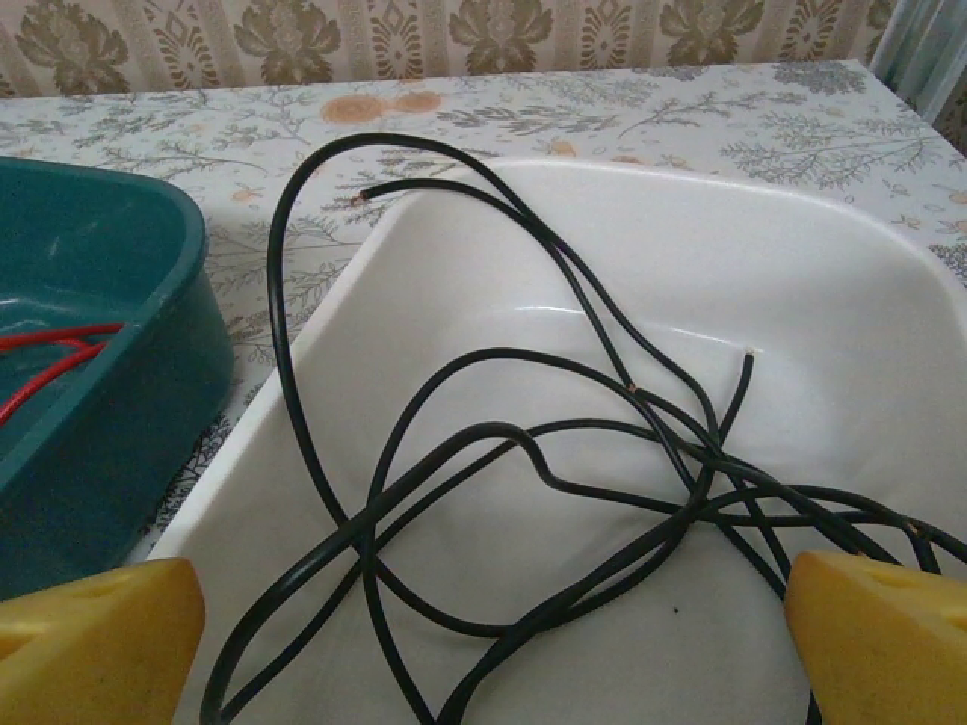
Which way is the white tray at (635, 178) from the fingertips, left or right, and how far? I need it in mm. right by 50 mm
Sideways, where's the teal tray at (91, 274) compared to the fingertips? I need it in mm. left by 157 mm
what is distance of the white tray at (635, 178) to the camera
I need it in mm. 198 mm
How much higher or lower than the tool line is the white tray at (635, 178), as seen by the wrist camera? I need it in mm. up by 44 mm
